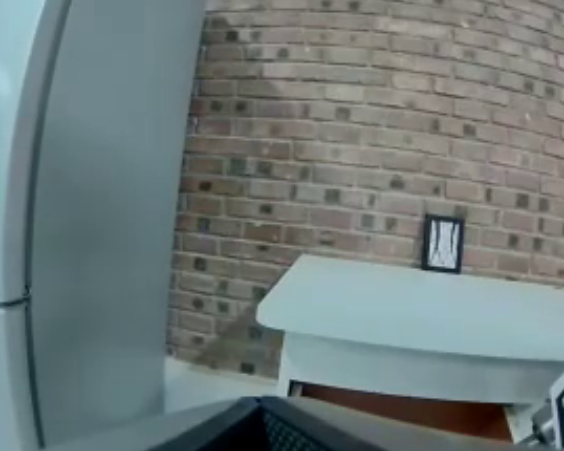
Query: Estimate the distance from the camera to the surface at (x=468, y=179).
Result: 82.3 cm
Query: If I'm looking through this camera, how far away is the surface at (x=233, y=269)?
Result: 89.6 cm
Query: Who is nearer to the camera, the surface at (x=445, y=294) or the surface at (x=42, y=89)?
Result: the surface at (x=42, y=89)
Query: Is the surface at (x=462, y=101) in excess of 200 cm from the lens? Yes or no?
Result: no
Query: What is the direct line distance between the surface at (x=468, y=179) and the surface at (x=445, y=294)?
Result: 45.8 cm
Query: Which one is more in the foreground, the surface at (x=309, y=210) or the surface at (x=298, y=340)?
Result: the surface at (x=298, y=340)
